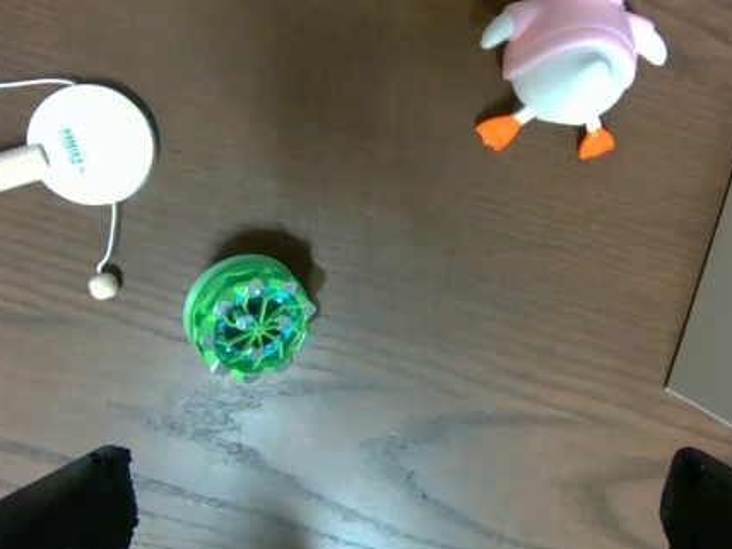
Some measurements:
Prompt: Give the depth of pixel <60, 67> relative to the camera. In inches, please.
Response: 9.6

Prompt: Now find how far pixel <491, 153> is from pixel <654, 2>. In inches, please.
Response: 4.2

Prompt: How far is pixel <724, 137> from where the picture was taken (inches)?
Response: 10.6

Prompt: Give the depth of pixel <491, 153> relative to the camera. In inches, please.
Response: 10.3

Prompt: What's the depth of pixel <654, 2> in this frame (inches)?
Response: 10.2

